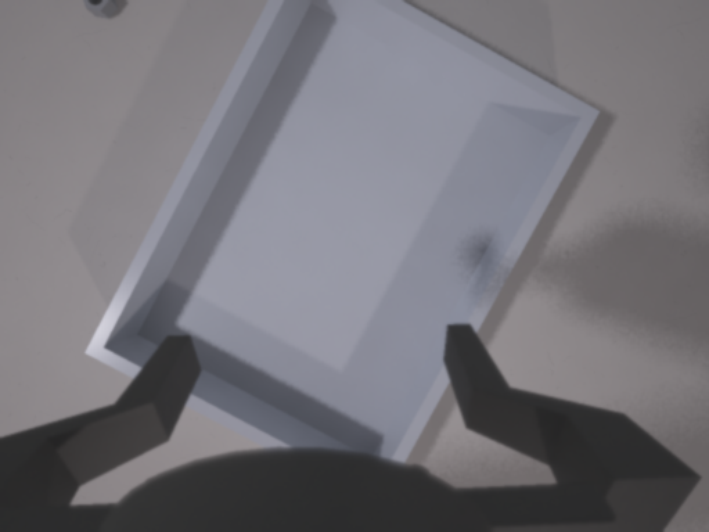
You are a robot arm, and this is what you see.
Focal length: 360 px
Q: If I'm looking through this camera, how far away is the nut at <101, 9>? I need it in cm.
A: 23.1 centimeters
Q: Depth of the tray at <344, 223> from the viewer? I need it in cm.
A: 24.2 centimeters
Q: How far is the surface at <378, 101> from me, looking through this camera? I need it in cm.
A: 24.0 centimeters
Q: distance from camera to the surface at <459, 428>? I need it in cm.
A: 25.1 centimeters
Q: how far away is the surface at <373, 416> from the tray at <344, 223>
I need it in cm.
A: 13.2 centimeters
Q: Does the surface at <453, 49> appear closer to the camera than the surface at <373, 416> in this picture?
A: Yes
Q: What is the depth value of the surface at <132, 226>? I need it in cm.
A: 24.5 centimeters
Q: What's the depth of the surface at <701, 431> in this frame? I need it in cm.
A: 25.2 centimeters
